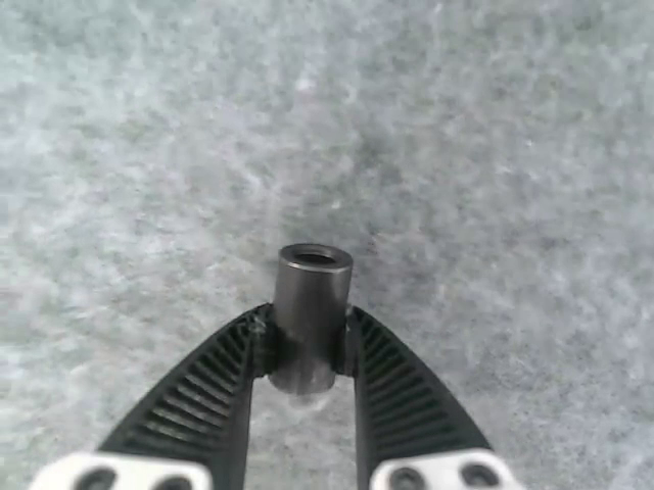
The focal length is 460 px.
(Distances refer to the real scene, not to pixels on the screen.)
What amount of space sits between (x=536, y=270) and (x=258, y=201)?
7.8cm

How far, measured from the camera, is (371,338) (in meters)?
0.113

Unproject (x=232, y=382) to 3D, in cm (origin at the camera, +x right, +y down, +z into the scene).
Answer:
(-2.2, 3.0, 10.0)

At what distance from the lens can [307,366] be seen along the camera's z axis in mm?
116

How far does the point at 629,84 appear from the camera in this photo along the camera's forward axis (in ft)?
0.380

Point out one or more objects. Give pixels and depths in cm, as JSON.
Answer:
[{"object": "black sleeve", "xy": [313, 291], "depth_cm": 10.9}]

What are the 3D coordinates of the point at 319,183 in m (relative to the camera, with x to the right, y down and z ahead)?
(-0.004, -0.016, 0.120)

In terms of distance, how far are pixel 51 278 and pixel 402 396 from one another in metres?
0.099

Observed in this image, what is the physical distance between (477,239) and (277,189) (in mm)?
55

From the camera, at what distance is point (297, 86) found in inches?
4.52

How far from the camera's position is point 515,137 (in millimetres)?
118

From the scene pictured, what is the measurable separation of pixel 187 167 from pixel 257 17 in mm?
41

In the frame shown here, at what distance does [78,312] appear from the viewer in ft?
0.422

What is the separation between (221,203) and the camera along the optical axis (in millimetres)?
122

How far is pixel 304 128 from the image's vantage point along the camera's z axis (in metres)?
0.117
